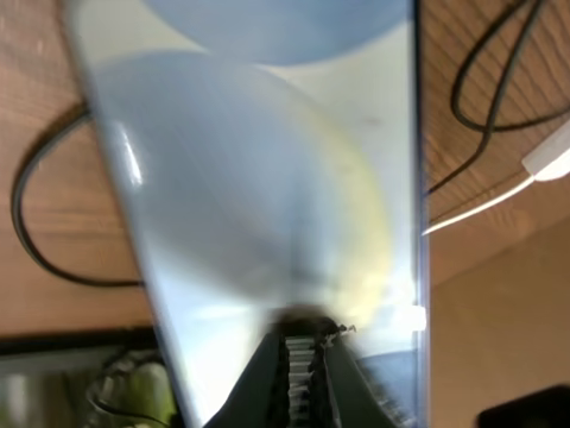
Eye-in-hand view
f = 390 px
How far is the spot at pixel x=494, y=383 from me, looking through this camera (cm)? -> Approximately 75.6 cm
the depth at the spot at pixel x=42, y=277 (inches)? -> Approximately 11.1 in
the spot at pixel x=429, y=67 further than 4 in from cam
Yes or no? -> Yes
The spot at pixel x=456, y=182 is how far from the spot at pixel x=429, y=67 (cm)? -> Approximately 19.6 cm
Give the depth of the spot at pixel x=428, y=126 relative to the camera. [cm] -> Approximately 28.5 cm
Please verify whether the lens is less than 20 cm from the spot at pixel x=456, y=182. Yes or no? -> No
